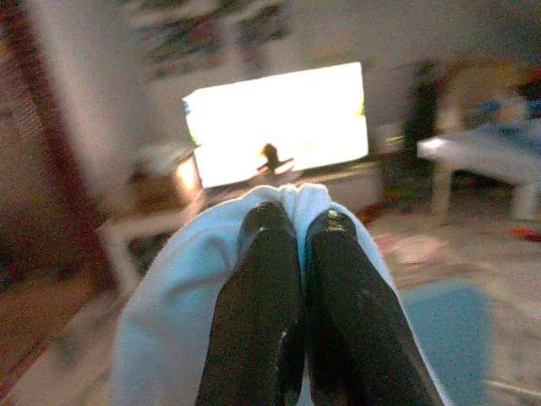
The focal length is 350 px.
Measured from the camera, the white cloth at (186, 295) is 9.7cm away.
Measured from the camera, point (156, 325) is 9.7cm away.
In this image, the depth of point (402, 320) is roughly 6.1cm.
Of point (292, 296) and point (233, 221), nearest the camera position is point (292, 296).
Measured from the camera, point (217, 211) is 10.9cm away.
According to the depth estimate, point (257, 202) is 9.9cm from the camera.
